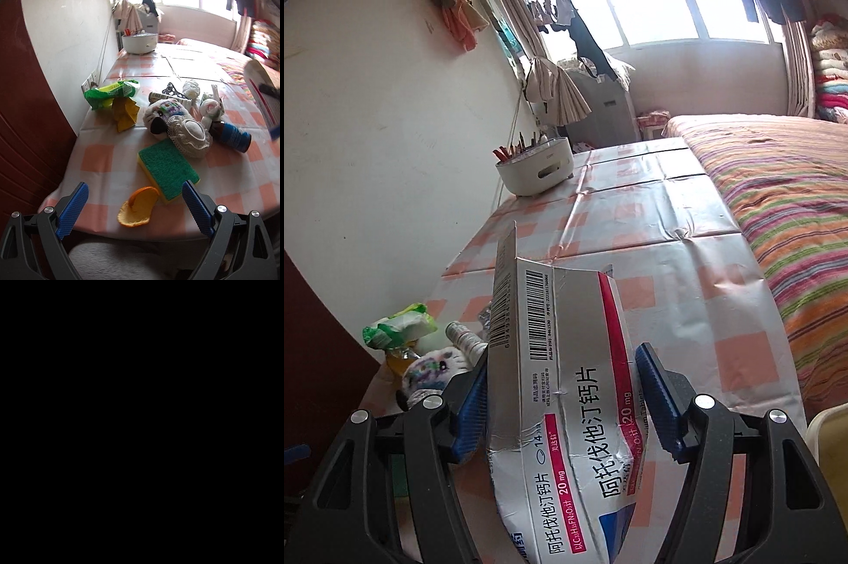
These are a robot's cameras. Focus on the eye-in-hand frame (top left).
Weighing the orange peel located at (x=137, y=210) against the green bag located at (x=111, y=94) for camera distance, the nearer is the orange peel.
Seen from the camera, the green sponge located at (x=168, y=166) lies at a depth of 7.4 inches.
Along the camera's viewing axis, point (x=66, y=82) is 19.9 inches out.
The z-distance from the camera to point (x=123, y=87) is 8.7 inches.
In this image, the depth of point (x=174, y=221) is roughly 6.3 inches.
A straight line from the green bag located at (x=111, y=94) to point (x=177, y=207) would be 8.6 inches long.
The vector from the green sponge located at (x=168, y=166) to the orange peel located at (x=137, y=210) has a length of 3.0 inches.
Measured from the camera, point (x=146, y=179) is 8.1 inches away.
